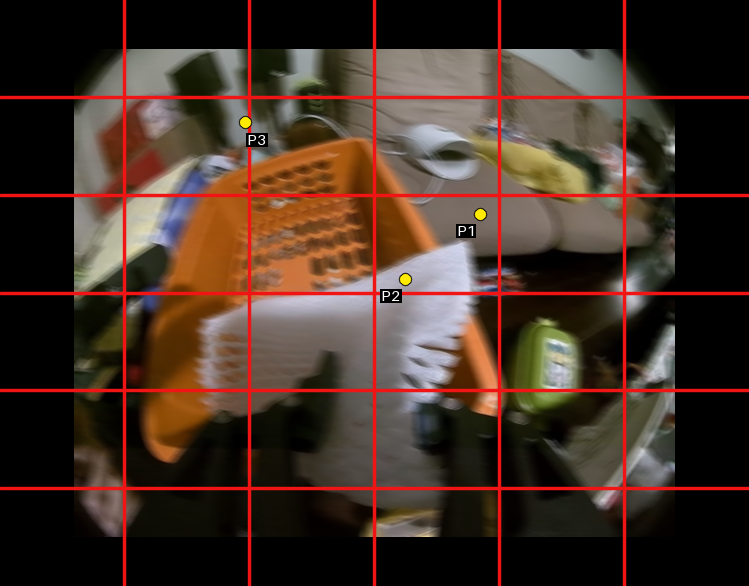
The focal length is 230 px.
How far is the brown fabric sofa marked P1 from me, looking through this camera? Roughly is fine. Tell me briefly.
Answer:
Looks like 44 cm.
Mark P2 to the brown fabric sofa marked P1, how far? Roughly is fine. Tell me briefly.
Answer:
Around 42 cm.
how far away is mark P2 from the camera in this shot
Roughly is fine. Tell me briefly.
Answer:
Depth: 12 cm.
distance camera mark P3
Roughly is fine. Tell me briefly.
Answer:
Roughly 73 cm.
